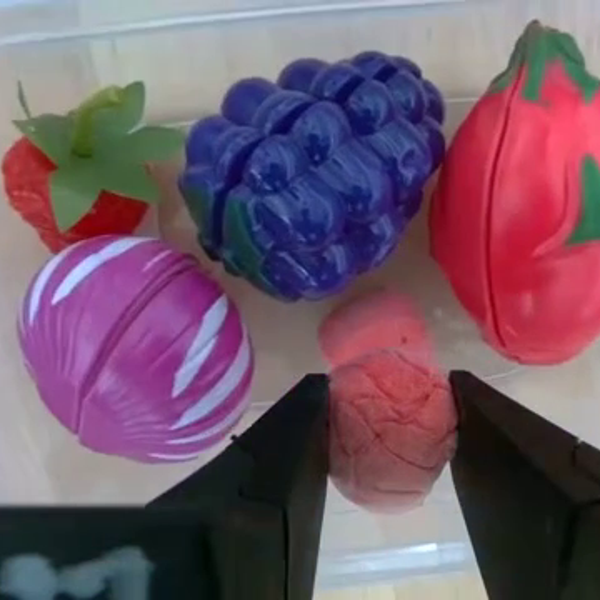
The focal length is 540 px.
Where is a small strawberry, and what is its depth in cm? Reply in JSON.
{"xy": [82, 189], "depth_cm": 11.1}
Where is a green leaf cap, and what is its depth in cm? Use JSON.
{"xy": [92, 140], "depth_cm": 11.2}
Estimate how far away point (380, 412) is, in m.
0.093
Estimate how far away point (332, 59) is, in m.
0.142
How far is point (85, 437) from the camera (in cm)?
11.7
